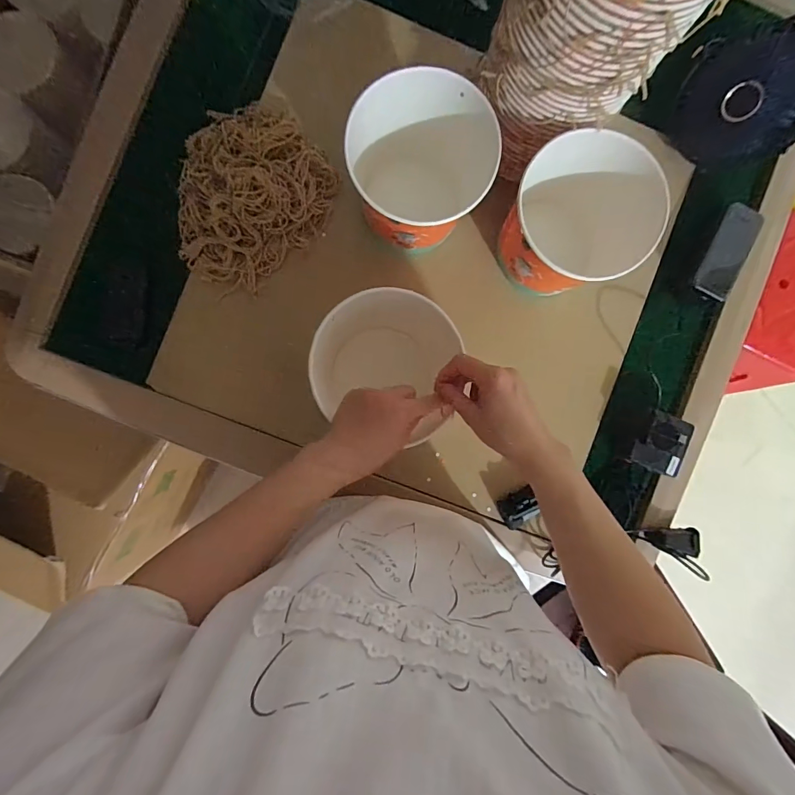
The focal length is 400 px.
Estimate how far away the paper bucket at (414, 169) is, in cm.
47.9
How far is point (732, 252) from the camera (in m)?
0.539
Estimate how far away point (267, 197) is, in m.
0.470
